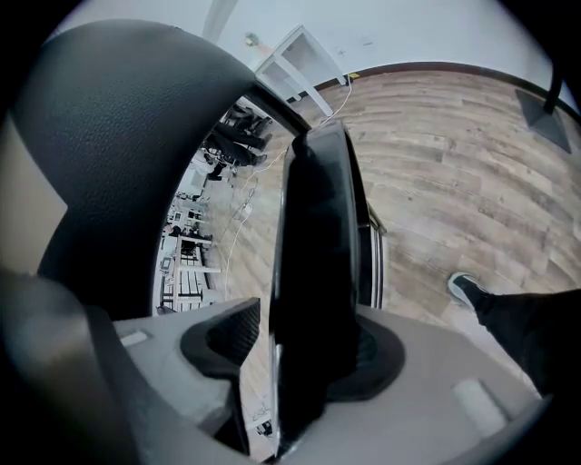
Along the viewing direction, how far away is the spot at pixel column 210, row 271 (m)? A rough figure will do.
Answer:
2.1 meters
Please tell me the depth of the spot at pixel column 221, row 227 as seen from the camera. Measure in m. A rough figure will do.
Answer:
2.7 meters
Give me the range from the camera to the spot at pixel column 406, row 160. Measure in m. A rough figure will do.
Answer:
0.6 meters
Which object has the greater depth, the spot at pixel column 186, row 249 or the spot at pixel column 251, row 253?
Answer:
the spot at pixel column 186, row 249
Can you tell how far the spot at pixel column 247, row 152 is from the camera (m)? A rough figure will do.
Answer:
1.9 meters
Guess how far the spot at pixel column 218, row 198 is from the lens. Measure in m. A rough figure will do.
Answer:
3.4 meters
